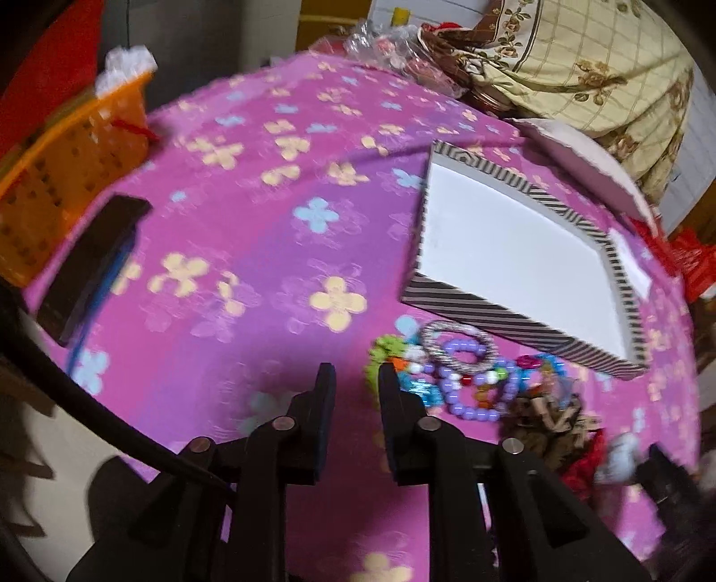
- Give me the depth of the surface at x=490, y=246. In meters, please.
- 0.26 m
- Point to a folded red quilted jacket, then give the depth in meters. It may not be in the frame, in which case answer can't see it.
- can't see it
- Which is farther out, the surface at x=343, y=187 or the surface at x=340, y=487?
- the surface at x=343, y=187
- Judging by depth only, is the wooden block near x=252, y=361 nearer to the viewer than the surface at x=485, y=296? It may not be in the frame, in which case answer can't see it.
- can't see it
